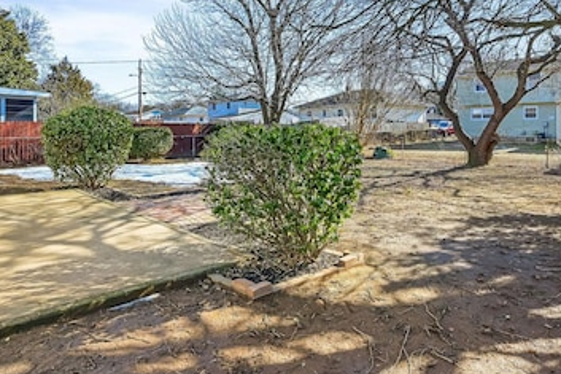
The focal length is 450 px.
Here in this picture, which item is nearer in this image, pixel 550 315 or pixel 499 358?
pixel 499 358

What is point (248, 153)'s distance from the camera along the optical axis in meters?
4.13

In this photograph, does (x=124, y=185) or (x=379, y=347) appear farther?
(x=124, y=185)

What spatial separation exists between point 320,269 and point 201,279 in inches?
44.2

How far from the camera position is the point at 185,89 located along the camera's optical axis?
1351 cm

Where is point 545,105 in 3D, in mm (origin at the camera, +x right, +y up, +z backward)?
(17402, 5332, -28117)

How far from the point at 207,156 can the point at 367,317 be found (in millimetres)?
2195

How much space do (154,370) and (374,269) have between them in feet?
7.86

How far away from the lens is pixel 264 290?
155 inches

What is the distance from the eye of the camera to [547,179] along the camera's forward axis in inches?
473

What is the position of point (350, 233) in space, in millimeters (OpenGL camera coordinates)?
(940, -586, -6036)

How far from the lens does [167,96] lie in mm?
14111

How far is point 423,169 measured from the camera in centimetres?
1498

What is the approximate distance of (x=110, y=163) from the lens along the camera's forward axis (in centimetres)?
951

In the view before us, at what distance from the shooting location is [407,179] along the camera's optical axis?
41.1ft

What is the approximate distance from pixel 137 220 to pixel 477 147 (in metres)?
12.5

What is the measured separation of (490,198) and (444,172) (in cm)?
492

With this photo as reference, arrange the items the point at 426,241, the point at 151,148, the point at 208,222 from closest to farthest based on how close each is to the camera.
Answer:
the point at 426,241, the point at 208,222, the point at 151,148

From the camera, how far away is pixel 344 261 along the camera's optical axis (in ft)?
14.9

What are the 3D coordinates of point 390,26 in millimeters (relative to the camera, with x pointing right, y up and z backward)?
(1431, 2094, -5580)

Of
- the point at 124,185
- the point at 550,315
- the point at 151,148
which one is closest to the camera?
the point at 550,315

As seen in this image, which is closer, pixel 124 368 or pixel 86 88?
pixel 124 368

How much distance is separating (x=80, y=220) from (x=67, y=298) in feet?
10.5
